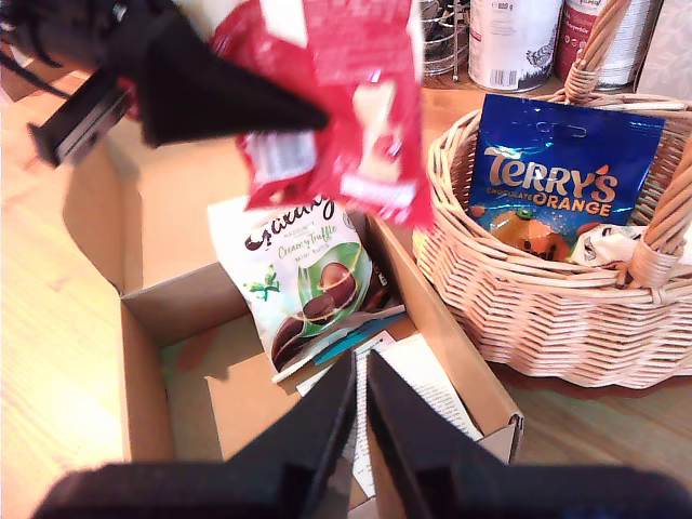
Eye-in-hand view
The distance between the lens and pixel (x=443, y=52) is 60.6 cm.
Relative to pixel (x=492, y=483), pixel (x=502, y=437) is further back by 20.4 cm.
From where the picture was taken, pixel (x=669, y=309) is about 25.1 cm away.
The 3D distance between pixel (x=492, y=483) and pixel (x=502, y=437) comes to 22.3 cm.
